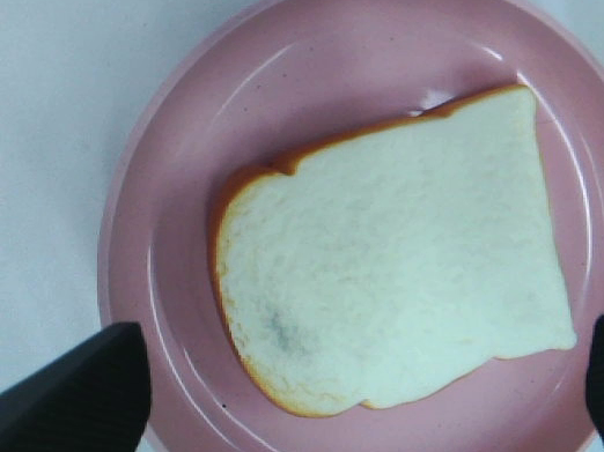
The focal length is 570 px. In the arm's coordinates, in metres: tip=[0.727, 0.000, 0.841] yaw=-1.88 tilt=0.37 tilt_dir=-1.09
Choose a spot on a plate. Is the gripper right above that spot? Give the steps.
Plate: pixel (345, 50)
Spot straight below the gripper: (302, 275)
Gap right in the picture ≈ 0.019 m
Gap up in the picture ≈ 0.081 m
Picture right, in the arm's axes = (cos(yaw), sin(yaw)) = (cos(-1.88), sin(-1.88)) = (-0.304, -0.953)
Picture up, in the arm's axes = (-sin(yaw), cos(yaw)) = (0.953, -0.304)
Move = gap right × picture right + gap up × picture up = 0.019 × (-0.304, -0.953) + 0.081 × (0.953, -0.304) = (0.071, -0.043) m
Goal = tip + move = (0.727, 0.000) + (0.071, -0.043) = (0.798, -0.043) m
Distance to move = √(0.071² + (-0.043)²) = 0.083 m
Lined up (within 0.02 m)? 0.083 ≥ 0.02, so no
